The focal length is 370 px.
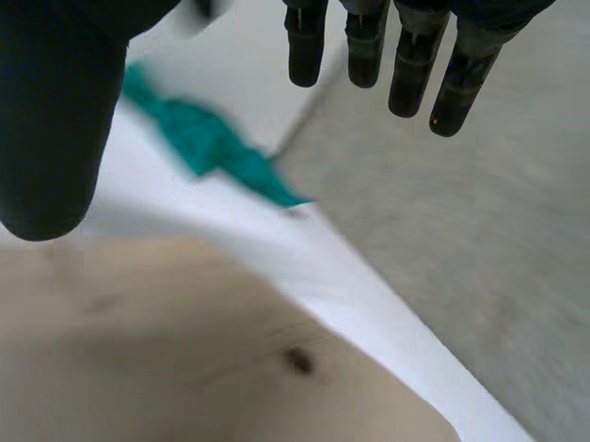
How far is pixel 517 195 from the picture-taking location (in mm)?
580

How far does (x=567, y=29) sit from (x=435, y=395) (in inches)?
23.76

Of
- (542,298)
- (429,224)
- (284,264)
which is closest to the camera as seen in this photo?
(284,264)

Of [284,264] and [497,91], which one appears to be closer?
[284,264]

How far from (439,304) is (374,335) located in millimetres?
246

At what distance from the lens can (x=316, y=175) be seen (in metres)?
0.878

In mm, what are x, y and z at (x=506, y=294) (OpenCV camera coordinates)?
(317, 110, 555)

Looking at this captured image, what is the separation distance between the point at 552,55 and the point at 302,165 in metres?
0.526

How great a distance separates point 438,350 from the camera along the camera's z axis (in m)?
0.539

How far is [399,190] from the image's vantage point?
28.42 inches

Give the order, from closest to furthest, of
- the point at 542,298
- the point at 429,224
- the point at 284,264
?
the point at 284,264 → the point at 542,298 → the point at 429,224

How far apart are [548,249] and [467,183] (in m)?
0.162

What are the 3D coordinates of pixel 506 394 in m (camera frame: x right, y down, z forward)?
(0.298, 0.244, 0.522)

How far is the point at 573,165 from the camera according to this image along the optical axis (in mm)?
539

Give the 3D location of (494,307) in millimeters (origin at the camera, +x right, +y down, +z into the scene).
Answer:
(301, 131, 561)

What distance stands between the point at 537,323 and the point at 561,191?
0.194m

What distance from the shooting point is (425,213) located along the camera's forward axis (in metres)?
0.674

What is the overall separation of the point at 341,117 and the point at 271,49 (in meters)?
0.233

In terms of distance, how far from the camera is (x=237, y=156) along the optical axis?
0.604m

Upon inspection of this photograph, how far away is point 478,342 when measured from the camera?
563 mm

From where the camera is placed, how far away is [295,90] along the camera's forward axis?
82.0cm

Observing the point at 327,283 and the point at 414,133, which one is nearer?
the point at 327,283

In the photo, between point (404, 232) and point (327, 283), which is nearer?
point (327, 283)
